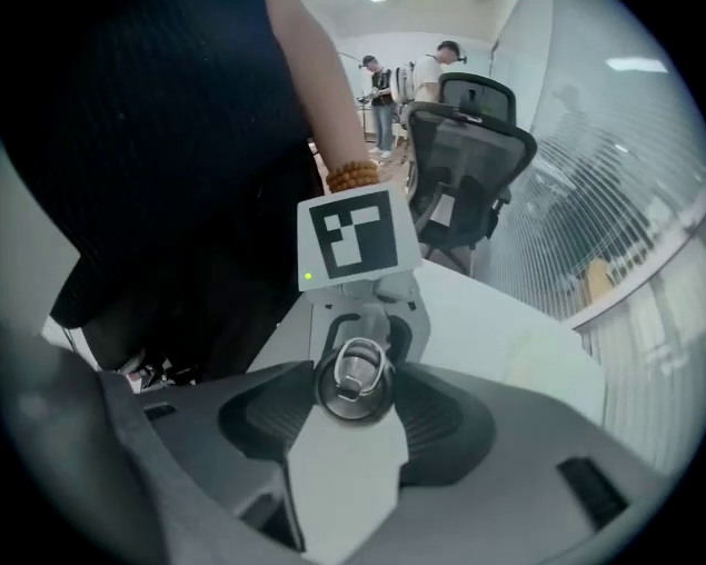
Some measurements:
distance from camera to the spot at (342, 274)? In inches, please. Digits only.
4.4
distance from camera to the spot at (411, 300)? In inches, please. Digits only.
6.1
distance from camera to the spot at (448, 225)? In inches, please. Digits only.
30.1
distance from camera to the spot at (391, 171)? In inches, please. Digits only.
85.6
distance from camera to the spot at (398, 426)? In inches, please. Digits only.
6.8
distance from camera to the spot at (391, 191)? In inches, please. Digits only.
3.6
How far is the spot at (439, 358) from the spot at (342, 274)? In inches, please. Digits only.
7.9
